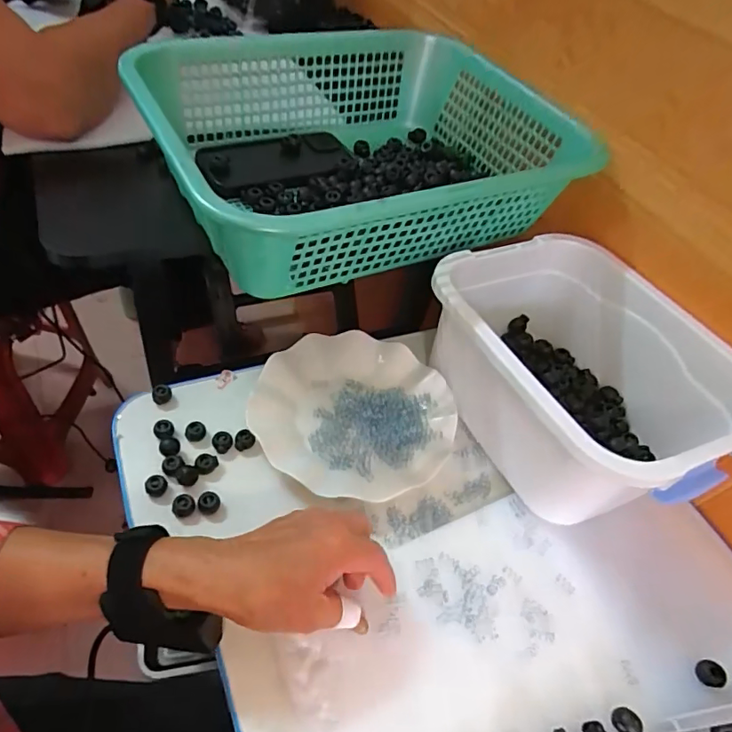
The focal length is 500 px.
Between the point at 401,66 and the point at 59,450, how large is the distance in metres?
0.907

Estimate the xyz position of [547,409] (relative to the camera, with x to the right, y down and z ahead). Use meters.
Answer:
(0.129, 0.032, 0.383)

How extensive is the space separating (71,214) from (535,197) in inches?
16.80

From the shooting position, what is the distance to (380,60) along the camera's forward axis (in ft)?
1.968

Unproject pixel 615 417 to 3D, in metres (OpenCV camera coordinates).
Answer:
(0.235, 0.051, 0.515)

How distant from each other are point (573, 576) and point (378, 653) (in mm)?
172

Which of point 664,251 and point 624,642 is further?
point 664,251

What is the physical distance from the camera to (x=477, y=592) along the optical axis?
39.0 centimetres

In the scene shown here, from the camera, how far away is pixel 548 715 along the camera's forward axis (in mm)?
343

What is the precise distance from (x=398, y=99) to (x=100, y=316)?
1.123 m

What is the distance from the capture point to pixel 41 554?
27.9 centimetres

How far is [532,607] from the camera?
39.2 centimetres

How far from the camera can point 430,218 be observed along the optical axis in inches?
16.95

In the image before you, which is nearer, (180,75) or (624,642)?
(624,642)

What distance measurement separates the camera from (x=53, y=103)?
1.558 ft

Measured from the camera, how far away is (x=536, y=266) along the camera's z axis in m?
0.537

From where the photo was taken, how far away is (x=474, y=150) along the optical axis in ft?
2.002

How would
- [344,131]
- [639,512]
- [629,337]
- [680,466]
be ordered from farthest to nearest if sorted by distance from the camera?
[344,131] > [629,337] > [639,512] > [680,466]

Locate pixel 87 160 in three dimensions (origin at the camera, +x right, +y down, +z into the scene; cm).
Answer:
(-29.3, -21.4, 50.9)

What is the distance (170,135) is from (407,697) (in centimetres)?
43.5

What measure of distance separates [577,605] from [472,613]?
0.283ft

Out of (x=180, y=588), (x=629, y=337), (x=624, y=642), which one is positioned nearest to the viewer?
(x=180, y=588)

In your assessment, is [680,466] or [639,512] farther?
[639,512]
